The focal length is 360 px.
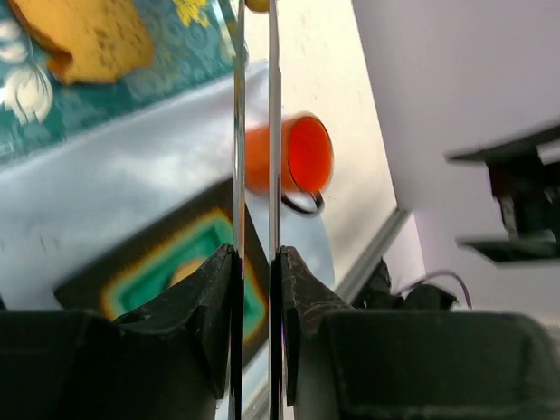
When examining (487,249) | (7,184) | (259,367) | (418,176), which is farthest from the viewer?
(418,176)

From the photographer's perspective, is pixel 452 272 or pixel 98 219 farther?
pixel 452 272

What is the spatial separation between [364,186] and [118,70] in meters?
0.488

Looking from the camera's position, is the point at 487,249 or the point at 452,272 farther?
the point at 452,272

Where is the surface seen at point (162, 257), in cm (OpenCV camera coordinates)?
(-11.3, 4.6, 33.8)

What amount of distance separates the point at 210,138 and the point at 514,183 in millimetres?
324

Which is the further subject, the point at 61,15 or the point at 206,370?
the point at 61,15

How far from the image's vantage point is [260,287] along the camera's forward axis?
43.5 cm

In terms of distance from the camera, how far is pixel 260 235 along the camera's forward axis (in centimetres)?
44.6

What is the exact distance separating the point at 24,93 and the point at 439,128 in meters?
0.698

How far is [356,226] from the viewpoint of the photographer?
0.653 metres

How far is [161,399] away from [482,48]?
0.737 m

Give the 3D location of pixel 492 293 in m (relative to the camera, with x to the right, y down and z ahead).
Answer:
(0.507, 0.199, 0.850)

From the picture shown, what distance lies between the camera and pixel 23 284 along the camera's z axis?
0.846 ft

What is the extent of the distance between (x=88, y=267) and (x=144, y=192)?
0.086 metres

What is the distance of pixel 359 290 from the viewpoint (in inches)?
25.97

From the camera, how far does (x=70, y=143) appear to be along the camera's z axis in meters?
0.272

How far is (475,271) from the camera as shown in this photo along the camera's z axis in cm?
84.7

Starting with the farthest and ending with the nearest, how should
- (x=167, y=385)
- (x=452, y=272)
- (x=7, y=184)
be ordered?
(x=452, y=272) → (x=7, y=184) → (x=167, y=385)

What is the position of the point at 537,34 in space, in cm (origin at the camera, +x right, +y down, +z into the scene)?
(40.9, -27.8, 57.2)

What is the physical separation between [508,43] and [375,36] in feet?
0.740

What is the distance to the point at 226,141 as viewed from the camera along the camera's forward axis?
40.8 centimetres

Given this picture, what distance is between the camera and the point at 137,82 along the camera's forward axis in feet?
1.063
